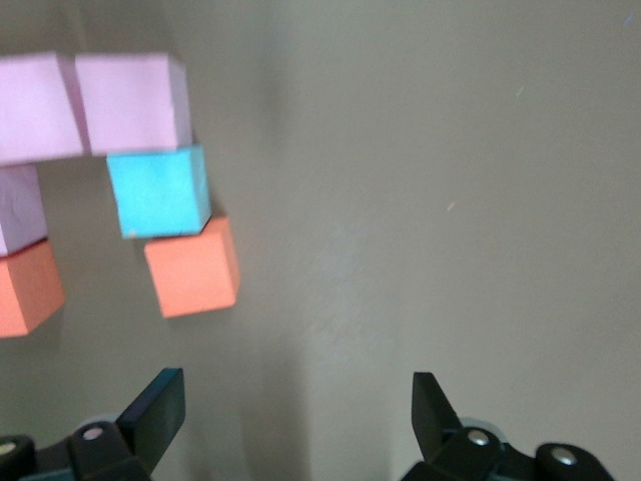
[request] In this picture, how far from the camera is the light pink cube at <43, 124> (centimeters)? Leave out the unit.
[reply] 26.2
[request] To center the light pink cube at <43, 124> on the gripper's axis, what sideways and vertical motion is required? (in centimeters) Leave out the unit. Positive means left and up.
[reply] 18.1, 13.5
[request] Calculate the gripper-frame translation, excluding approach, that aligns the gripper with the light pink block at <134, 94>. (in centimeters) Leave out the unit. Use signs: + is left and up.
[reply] 12.0, 15.6
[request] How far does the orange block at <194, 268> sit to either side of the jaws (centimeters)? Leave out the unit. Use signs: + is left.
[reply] 9.3
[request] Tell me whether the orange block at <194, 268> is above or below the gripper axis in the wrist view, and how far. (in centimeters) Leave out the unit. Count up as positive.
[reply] 3.1
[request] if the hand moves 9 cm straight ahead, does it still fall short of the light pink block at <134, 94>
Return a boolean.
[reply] true
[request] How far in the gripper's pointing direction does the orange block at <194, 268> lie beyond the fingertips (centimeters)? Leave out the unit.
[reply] 14.8
